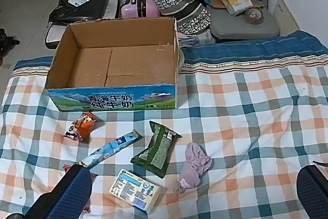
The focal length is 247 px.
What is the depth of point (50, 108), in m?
0.605
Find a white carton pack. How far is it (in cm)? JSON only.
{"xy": [135, 190], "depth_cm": 47.0}
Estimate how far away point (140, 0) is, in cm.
130.7
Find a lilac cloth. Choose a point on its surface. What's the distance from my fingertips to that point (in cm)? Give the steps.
Where the fingertips would meet: pixel (196, 163), depth ≈ 12.9 cm
Lilac cloth: pixel (193, 166), depth ≈ 51.5 cm
Forward = object depth − fingertip depth = 51.5 − 12.9 = 38.6 cm
Right of the fingertips ≈ -0.3 cm
Down from the fingertips ≈ 11.7 cm
Total distance = √(forward² + right² + down²) = √(38.6² + (-0.3)² + 11.7²) = 40.3 cm
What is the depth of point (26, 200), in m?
0.448
